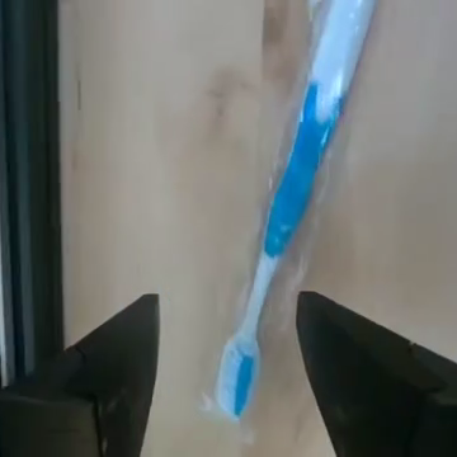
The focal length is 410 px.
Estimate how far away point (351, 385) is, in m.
0.078
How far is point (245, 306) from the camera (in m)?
0.165
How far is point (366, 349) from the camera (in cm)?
7.3
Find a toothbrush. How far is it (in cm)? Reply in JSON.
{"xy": [343, 33], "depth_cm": 13.5}
